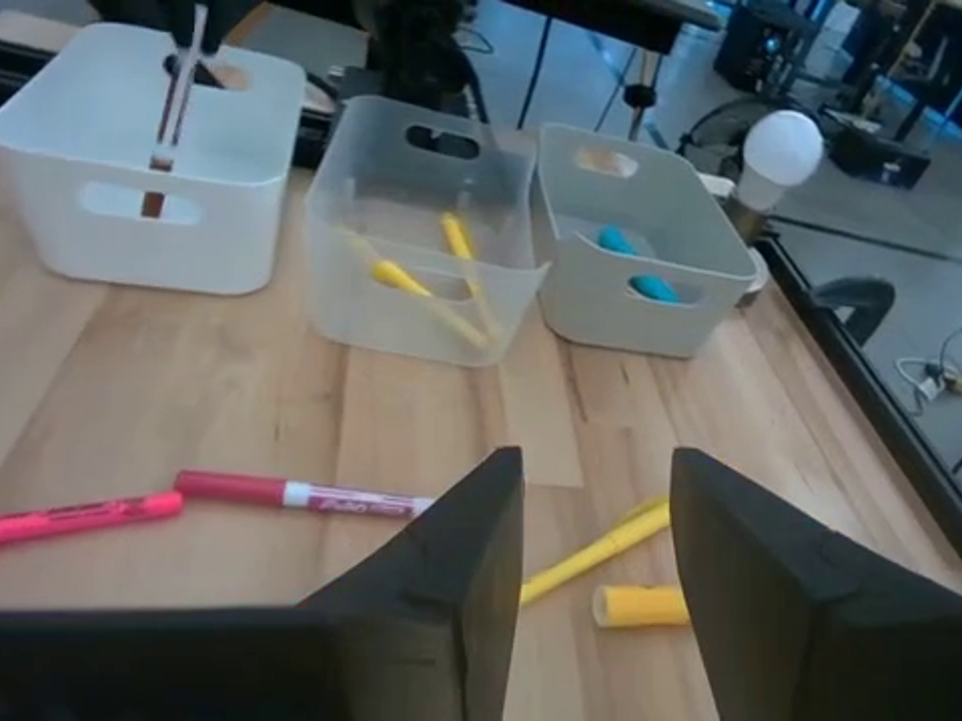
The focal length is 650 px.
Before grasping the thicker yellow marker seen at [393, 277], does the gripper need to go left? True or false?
true
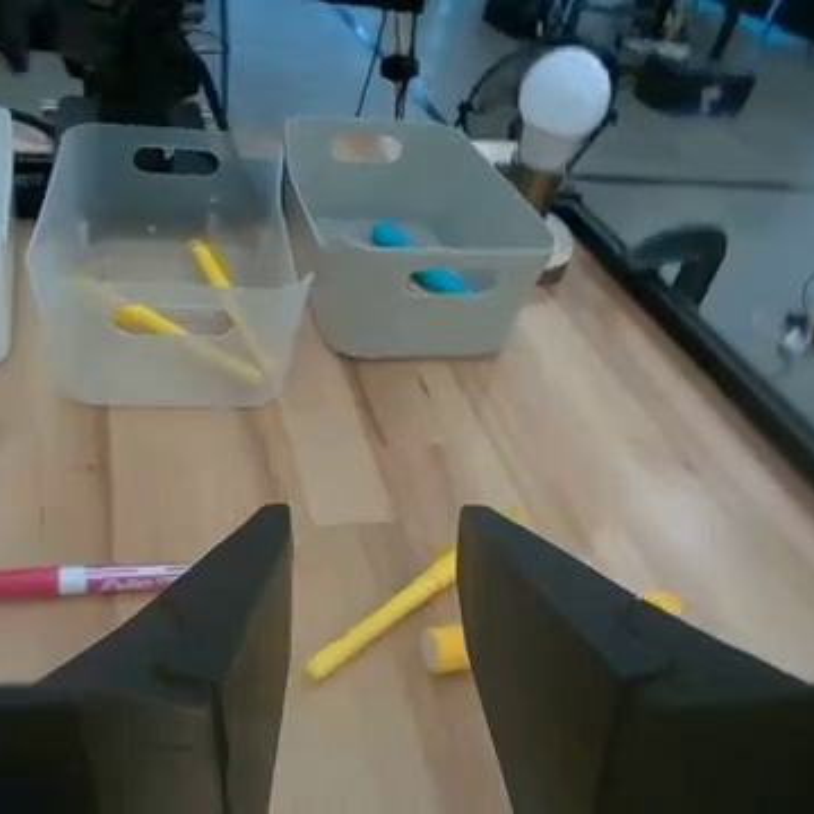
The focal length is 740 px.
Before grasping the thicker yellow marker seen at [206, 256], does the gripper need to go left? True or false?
true
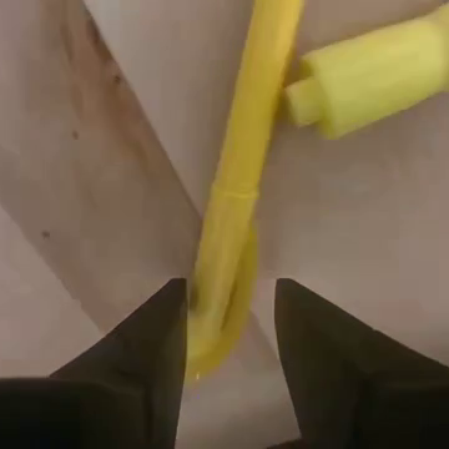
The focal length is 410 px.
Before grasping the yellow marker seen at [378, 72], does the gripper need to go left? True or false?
false
